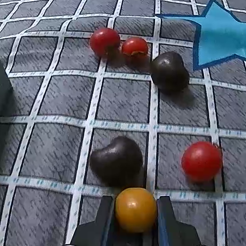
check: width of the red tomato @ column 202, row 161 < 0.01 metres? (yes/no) no
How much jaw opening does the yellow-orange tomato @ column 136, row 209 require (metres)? 0.019
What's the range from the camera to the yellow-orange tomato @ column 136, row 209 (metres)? 0.109
